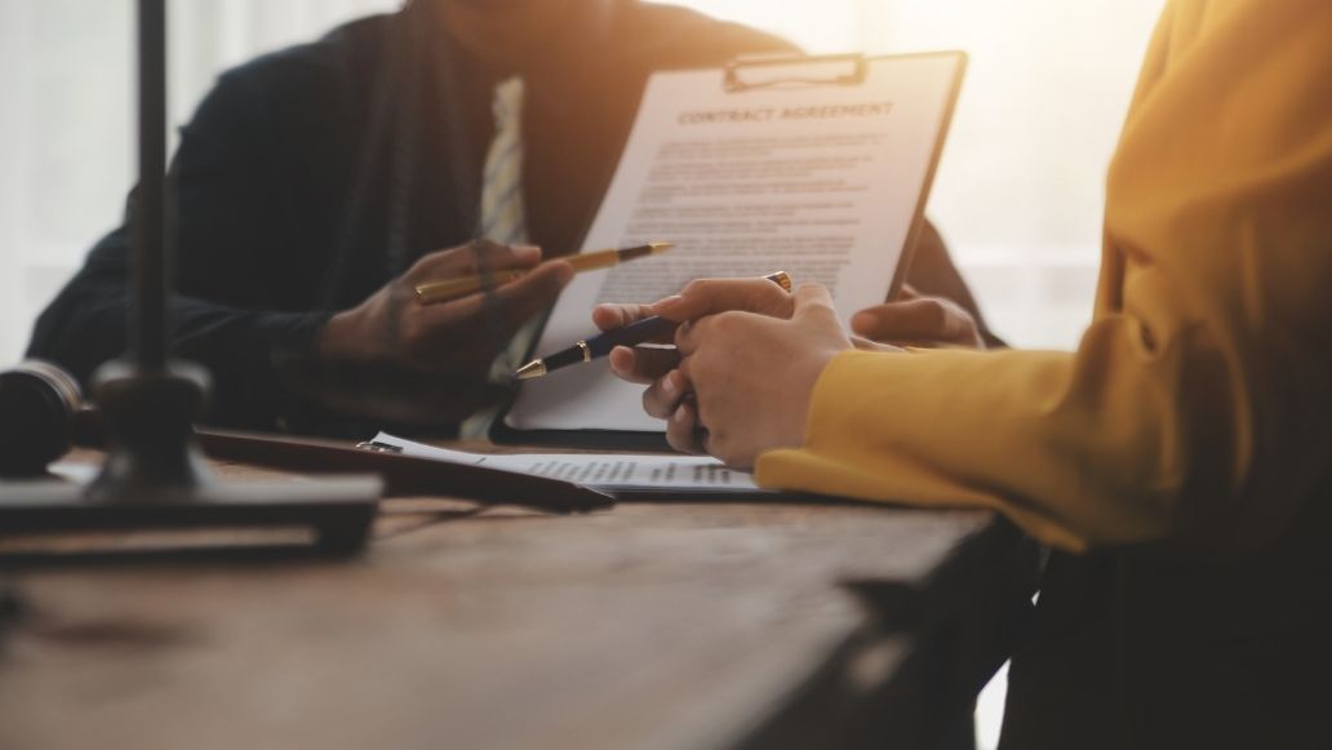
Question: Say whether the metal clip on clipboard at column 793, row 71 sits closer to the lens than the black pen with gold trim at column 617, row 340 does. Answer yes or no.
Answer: no

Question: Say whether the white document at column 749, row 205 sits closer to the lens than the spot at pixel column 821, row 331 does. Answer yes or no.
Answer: no

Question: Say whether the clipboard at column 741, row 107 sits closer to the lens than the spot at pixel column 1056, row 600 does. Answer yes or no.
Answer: no

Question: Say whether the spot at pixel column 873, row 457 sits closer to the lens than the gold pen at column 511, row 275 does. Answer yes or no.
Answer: yes

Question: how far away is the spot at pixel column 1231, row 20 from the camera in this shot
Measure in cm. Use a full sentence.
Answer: The spot at pixel column 1231, row 20 has a depth from the camera of 77.6 centimetres.

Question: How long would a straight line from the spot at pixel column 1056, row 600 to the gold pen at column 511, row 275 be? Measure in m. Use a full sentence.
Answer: In the real scene, the spot at pixel column 1056, row 600 and the gold pen at column 511, row 275 are separated by 0.352 metres, point to point.

